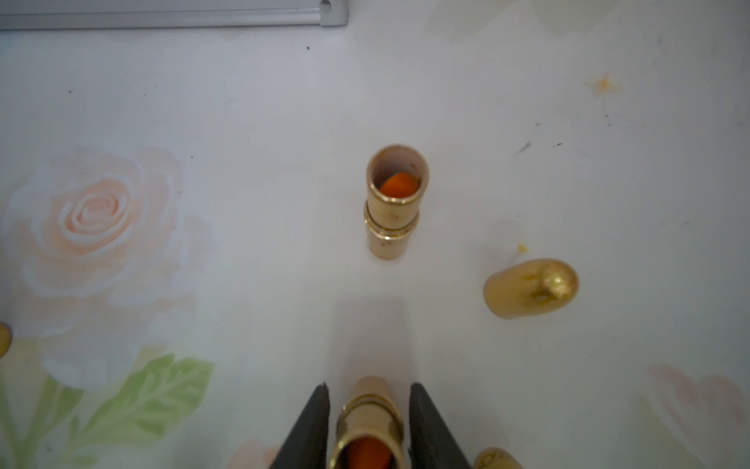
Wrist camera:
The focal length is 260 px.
The smooth gold bullet-shaped cap @ 535,287: how far in front of the fingers, along the direction the hand points in millimetres? Tell me briefly.
10 millimeters from the fingertips.
Camera view: the smooth gold bullet-shaped cap @ 535,287 left or right of the gripper? Tell me briefly.
Going by the photo, right.
